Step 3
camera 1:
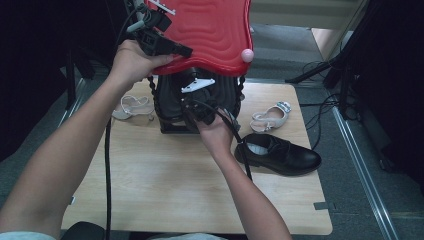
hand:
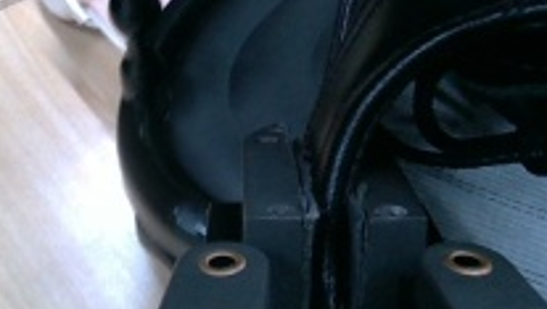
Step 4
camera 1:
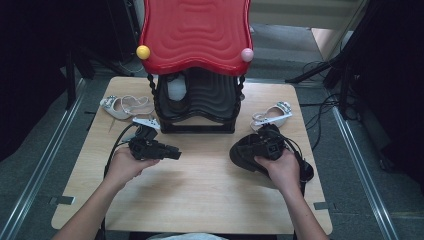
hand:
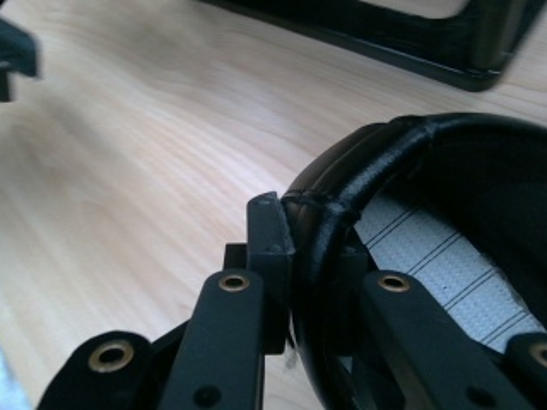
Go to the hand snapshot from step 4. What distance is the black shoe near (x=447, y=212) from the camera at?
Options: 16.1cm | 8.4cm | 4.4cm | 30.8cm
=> 16.1cm
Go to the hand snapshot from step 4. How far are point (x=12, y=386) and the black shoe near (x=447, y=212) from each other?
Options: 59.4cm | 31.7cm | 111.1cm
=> 31.7cm
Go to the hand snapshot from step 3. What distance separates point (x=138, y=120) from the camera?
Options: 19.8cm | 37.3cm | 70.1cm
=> 19.8cm
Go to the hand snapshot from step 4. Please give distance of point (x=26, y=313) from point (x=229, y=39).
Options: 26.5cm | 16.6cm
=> 26.5cm
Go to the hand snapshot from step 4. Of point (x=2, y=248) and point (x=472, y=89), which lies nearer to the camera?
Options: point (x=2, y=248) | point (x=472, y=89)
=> point (x=472, y=89)
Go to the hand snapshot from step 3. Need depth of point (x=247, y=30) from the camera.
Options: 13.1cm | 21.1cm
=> 21.1cm
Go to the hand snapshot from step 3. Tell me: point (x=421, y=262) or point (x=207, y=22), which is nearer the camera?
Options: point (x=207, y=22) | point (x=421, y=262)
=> point (x=421, y=262)
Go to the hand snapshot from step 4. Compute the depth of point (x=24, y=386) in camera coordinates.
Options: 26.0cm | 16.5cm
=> 26.0cm
